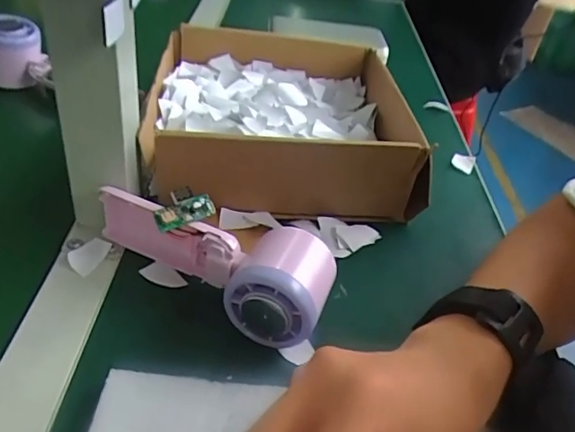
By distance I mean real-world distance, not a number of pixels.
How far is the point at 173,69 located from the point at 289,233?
0.783ft

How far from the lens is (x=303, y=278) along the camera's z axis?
335 millimetres

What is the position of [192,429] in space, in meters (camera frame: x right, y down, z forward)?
(-0.049, 0.109, 0.269)

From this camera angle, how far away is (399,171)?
40.6 cm

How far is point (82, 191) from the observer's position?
0.36m

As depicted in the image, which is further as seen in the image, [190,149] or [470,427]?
[190,149]

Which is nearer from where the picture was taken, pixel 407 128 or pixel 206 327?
pixel 206 327

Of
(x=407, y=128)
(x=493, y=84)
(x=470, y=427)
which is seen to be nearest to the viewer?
(x=470, y=427)

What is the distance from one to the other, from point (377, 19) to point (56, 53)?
0.38m

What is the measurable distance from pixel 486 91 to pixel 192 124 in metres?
1.20

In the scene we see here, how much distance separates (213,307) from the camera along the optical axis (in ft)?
1.11

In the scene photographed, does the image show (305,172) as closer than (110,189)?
No

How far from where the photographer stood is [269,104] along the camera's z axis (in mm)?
465

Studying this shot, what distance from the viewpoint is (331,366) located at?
0.20 meters

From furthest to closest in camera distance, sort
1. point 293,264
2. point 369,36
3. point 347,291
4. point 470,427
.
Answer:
point 369,36 → point 347,291 → point 293,264 → point 470,427

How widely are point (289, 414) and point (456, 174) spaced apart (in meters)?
0.37

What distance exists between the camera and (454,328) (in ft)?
0.89

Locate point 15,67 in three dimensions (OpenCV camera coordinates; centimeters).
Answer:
(-26.2, -14.3, 50.4)

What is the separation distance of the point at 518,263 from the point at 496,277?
0.058 ft

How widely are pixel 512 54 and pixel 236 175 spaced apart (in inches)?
50.10

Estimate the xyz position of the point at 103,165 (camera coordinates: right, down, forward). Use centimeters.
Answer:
(-12.3, -3.4, 35.0)

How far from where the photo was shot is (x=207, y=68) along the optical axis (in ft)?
1.63

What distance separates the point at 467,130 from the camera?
59.25 inches
